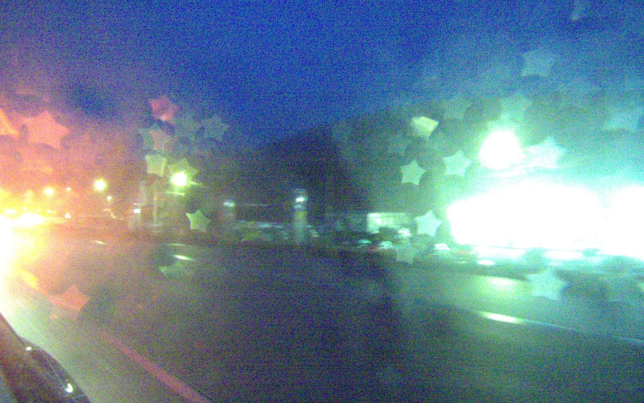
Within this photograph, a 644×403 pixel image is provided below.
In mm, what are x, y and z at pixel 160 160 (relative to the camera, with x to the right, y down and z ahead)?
(-32562, -8023, 69686)

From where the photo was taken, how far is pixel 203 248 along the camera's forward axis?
458 inches

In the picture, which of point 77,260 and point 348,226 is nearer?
point 77,260

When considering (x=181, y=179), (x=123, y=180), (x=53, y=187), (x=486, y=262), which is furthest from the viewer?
(x=123, y=180)

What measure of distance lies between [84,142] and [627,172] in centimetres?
2559

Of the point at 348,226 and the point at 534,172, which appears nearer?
the point at 534,172

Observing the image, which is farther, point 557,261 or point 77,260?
point 77,260

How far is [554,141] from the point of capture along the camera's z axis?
2136cm

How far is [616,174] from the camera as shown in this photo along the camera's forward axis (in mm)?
19683

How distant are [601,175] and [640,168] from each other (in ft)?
16.3

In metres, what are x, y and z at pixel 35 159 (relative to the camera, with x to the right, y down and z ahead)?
(-24.13, -3.44, 28.67)

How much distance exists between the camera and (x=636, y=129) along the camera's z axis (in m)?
20.3

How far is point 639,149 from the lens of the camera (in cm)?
2030

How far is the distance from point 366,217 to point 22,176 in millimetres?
56787

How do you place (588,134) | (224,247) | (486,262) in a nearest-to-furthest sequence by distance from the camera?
(486,262)
(224,247)
(588,134)

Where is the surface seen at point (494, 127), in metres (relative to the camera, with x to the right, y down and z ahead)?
(13.55, -5.42, 25.52)

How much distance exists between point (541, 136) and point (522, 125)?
1.75 m

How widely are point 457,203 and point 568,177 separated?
2660cm

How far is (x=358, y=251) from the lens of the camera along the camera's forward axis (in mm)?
10364

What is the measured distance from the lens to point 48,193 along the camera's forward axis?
29322 mm

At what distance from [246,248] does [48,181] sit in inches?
1058

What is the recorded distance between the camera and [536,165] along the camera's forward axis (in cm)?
2360

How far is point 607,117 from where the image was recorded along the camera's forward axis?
74.4 ft
